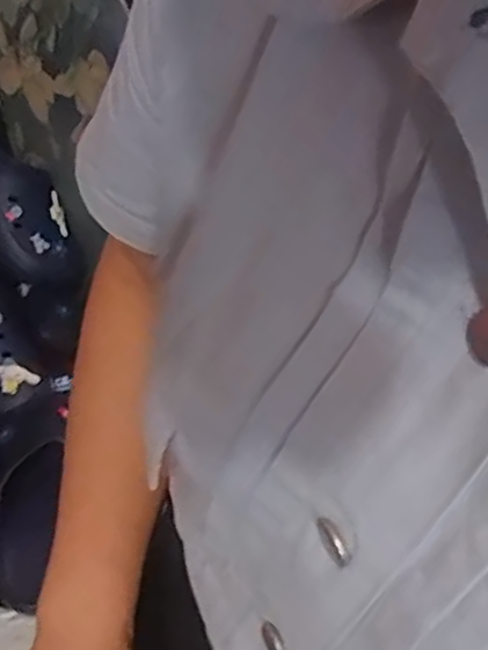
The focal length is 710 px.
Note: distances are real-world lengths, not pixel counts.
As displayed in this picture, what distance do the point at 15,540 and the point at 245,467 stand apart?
620 mm

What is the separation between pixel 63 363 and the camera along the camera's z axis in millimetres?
977

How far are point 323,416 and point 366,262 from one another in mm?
48

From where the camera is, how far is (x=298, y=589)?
0.794 ft

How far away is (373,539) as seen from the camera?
20.7 centimetres

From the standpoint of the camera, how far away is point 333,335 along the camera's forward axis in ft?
0.703

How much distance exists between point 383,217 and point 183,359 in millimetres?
93

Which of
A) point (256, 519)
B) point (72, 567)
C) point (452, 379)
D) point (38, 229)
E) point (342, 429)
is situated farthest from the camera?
point (38, 229)

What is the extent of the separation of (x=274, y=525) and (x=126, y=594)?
202 mm

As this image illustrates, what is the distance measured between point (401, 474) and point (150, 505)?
25.4 cm

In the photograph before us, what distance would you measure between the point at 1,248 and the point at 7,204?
0.064 m

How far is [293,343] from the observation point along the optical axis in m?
0.224

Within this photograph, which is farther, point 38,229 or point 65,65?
point 38,229

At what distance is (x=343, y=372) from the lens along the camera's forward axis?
0.697 feet

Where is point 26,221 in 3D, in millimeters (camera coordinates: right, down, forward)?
(-290, -137, 923)

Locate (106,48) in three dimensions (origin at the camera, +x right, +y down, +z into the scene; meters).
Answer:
(-0.152, -0.306, 0.758)

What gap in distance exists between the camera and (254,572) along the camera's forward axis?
266 millimetres

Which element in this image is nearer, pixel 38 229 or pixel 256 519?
pixel 256 519

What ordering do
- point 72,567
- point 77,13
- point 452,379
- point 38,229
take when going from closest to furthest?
point 452,379
point 72,567
point 77,13
point 38,229

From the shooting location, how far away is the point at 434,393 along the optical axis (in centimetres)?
19.4

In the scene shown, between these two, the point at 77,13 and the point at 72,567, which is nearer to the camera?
the point at 72,567

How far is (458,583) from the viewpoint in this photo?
7.51 inches

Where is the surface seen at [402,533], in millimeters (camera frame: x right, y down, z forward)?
(43, 56, 199)
